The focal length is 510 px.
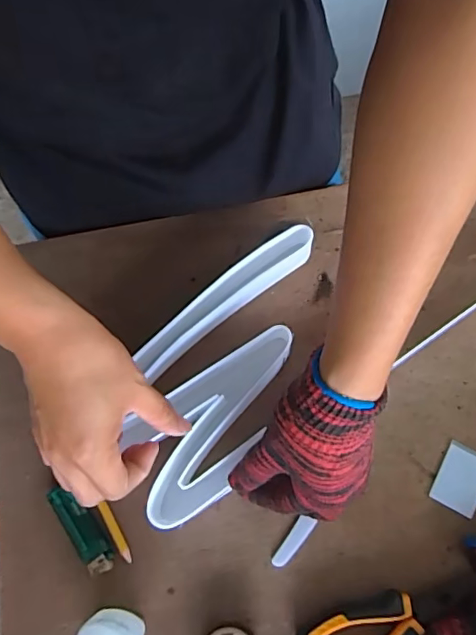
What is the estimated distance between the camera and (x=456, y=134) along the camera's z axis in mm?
254

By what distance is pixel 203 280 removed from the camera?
512 millimetres

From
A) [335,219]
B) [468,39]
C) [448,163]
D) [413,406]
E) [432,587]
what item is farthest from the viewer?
[335,219]

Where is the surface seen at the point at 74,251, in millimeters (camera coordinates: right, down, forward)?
(-167, -69, 532)

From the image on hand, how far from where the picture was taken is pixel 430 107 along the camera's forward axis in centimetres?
25.7

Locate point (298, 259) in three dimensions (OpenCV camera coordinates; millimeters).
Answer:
(60, -57, 490)

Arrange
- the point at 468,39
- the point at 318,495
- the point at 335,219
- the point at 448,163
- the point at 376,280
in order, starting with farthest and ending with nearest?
the point at 335,219 → the point at 318,495 → the point at 376,280 → the point at 448,163 → the point at 468,39

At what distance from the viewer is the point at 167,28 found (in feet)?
0.885

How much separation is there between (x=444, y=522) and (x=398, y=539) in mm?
43

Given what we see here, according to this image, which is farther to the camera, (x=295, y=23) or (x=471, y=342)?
(x=471, y=342)

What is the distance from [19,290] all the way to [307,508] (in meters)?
0.249

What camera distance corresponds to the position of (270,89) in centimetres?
43.3

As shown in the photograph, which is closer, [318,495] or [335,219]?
[318,495]

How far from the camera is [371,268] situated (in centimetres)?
29.7

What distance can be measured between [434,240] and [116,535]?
1.145 ft

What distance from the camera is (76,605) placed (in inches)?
16.76

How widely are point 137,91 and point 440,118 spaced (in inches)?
7.07

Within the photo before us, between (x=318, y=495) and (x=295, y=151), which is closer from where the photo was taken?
(x=318, y=495)

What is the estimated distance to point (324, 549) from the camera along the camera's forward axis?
42.6 cm

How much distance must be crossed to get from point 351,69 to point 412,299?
0.350 metres

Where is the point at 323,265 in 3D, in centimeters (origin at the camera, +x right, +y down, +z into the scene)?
(8.7, -5.3, 50.6)

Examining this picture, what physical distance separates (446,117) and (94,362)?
10.17 inches

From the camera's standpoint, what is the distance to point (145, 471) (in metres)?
0.389
